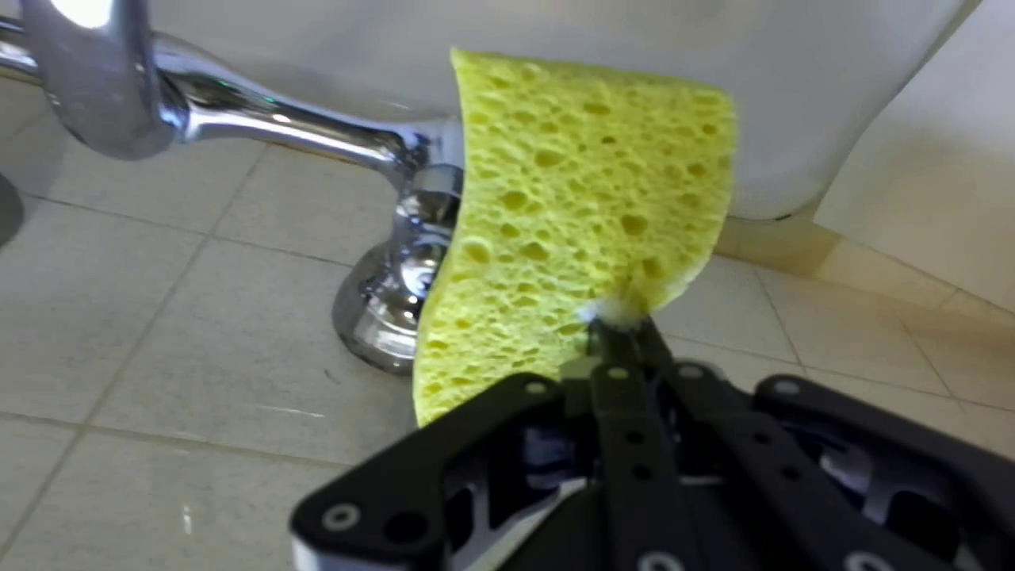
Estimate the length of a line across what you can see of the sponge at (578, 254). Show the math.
Physical size ≈ 6.2 cm
Edge pixels: (453, 239), (702, 269)
Size in the image = √((702 − 453)² + (269 − 239)²) = 251 px
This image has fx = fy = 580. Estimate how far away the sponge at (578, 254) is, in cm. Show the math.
Depth = focal length × physical size / size in the image = 580 × 6.2 / 251 = 14.3 cm
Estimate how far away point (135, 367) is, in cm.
22.1
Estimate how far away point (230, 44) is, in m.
0.342
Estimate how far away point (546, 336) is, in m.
0.150
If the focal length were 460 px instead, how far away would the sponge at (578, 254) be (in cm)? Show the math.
Depth = focal length × physical size / size in the image = 460 × 6.2 / 251 = 11.4 cm
